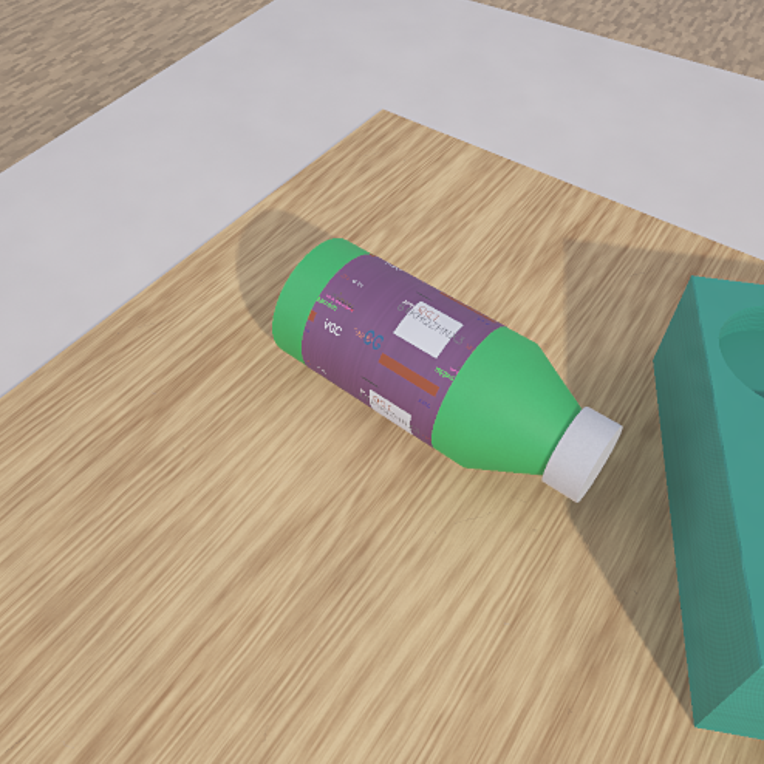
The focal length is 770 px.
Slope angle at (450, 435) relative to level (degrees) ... 80°
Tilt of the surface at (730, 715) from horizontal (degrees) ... 90°
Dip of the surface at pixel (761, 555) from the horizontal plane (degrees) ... 0°
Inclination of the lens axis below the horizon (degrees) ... 51°
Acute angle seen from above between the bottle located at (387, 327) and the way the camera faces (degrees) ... 55°
